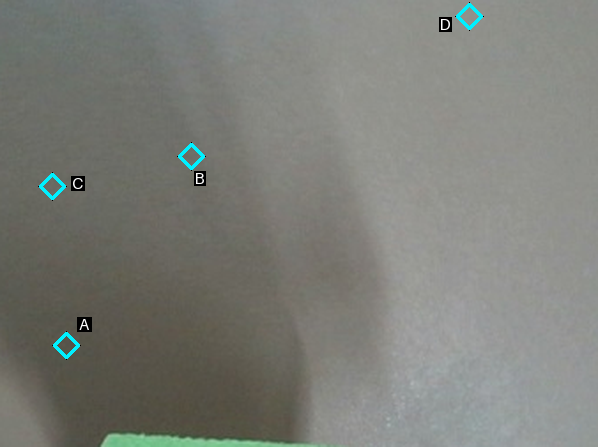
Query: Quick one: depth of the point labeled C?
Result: 18.8 centimeters
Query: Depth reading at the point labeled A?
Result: 19.2 centimeters
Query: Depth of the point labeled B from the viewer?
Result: 18.8 centimeters
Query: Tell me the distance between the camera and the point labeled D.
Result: 18.7 centimeters
